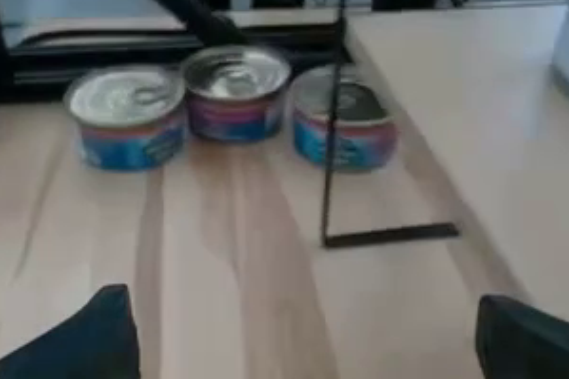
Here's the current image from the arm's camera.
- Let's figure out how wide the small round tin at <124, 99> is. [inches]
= 2.9
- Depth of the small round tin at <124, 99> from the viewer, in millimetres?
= 451
